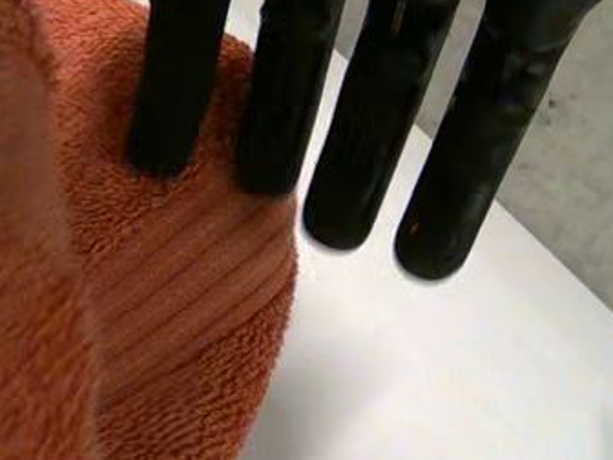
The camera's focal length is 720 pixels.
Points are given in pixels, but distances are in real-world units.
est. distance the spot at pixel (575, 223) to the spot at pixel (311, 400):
43.0 cm
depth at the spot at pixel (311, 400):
20.1 cm
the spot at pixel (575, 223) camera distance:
57.9 cm
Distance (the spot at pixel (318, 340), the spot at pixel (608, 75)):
41.8 cm
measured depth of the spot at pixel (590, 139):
57.1 cm
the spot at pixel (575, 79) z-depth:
57.3 cm
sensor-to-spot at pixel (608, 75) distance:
56.3 cm
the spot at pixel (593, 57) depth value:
56.6 cm
